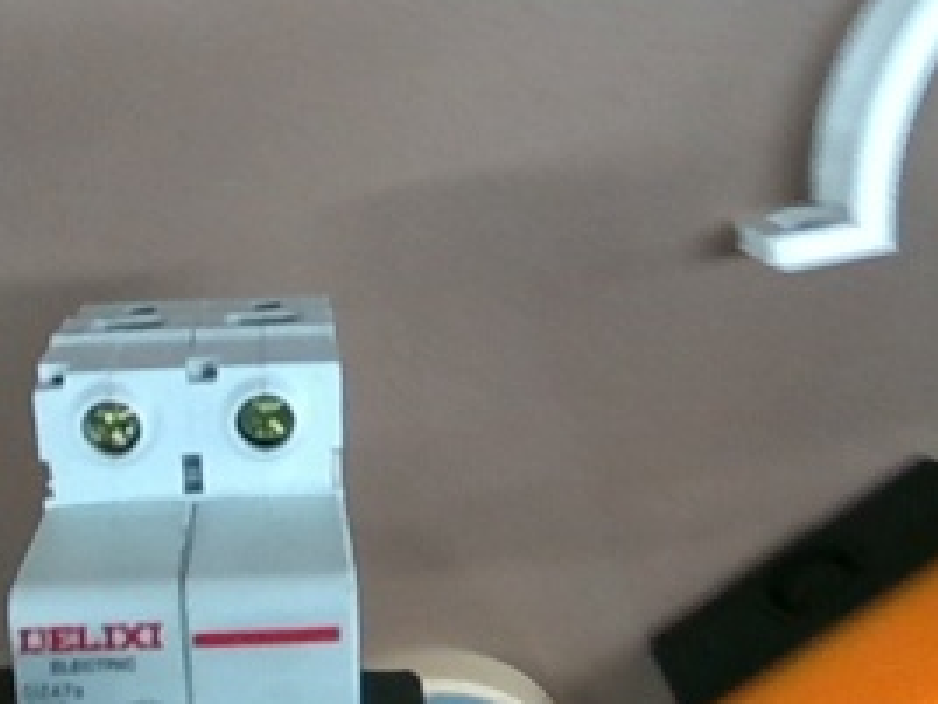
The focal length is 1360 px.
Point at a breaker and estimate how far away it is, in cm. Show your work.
Location: (197, 593)
Edge pixels: (13, 660), (359, 643)
Apparent size = √((359 - 13)² + (660 - 643)²) = 346 px
Real size ≈ 3.6 cm
Distance = focal length · real size / apparent size = 1360 · 3.6 / 346 = 14.2 cm
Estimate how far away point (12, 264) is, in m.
0.261
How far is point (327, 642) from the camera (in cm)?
13.9
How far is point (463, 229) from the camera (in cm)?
26.0
